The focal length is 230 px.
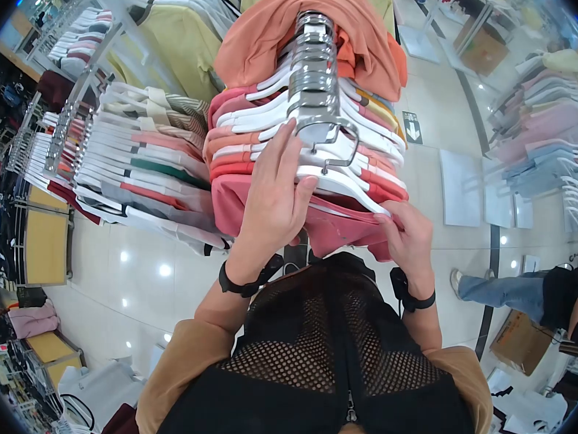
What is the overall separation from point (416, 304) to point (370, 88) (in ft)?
1.29

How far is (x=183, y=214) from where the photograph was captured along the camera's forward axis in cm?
45.2

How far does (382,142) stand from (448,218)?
142.2 centimetres

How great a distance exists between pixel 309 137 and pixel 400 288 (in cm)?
32.3

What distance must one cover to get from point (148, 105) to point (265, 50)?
0.31 metres

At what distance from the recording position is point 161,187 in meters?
0.42

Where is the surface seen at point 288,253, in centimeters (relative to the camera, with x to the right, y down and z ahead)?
(-0.2, 22.6, 137.2)

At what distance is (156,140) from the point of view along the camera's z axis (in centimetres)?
41.6

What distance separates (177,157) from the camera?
43.7 centimetres

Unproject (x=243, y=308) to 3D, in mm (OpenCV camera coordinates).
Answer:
(-78, 157, 359)

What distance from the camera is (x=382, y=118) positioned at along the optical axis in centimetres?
38.4

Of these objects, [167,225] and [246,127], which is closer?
[246,127]

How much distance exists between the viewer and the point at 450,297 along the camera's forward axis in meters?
1.45

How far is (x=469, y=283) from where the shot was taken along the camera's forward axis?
3.704 ft

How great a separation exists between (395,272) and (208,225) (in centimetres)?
44.5

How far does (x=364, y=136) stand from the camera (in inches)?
13.78

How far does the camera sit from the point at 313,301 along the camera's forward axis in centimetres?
38.4

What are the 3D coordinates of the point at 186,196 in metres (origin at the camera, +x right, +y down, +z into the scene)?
(-0.226, -0.045, 0.458)

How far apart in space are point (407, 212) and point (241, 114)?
328 millimetres
